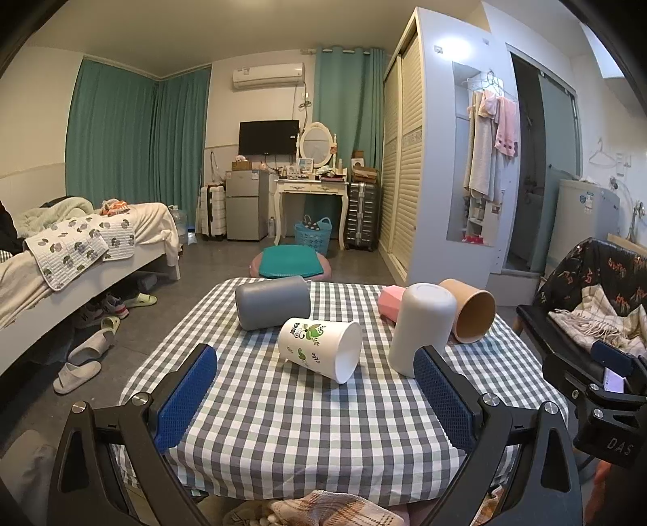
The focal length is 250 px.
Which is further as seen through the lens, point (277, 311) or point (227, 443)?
point (277, 311)

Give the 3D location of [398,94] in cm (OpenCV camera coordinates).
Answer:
(76.1, -166.0, 171.5)

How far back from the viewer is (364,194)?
234.5 centimetres

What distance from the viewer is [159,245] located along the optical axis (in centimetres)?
141.9

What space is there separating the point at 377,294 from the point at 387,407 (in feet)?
0.899

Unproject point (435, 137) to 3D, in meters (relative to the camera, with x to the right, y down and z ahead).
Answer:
(0.686, -0.792, 1.123)

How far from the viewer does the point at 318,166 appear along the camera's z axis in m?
2.585

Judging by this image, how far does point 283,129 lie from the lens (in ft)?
8.242

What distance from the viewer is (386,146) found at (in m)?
2.304

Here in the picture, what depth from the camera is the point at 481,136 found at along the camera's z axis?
3.370 ft

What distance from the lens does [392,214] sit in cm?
212.9

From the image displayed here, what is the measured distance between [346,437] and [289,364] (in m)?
0.122

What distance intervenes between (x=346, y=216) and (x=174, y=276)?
1.724 metres

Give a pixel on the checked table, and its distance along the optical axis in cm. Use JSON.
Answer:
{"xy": [316, 437], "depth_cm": 19.2}

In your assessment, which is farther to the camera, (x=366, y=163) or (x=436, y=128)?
(x=366, y=163)

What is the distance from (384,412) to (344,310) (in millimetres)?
216

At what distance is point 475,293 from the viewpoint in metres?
0.297

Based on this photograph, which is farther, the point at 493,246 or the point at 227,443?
the point at 493,246
